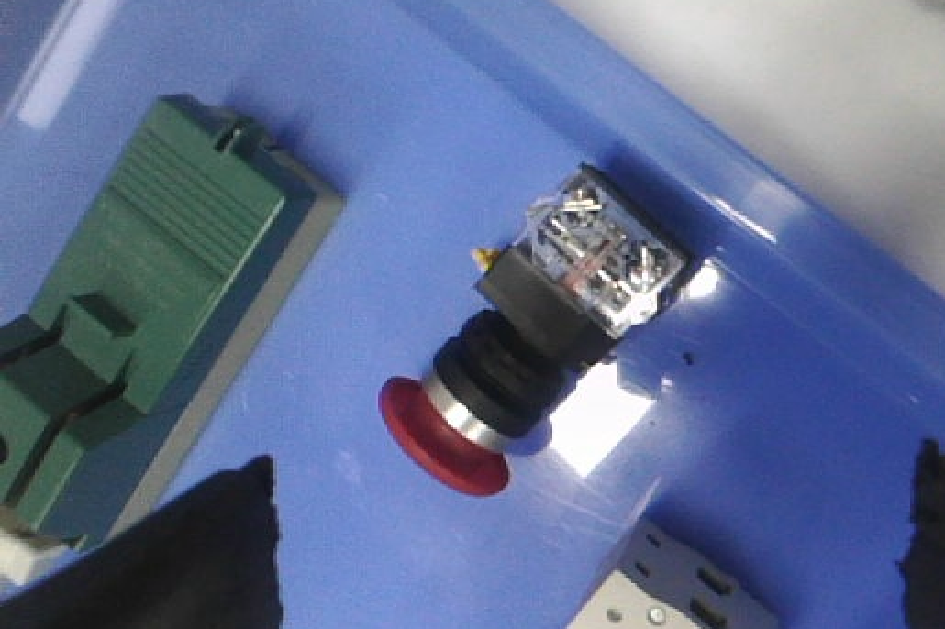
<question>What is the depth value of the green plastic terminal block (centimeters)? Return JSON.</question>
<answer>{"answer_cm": 22.0}</answer>
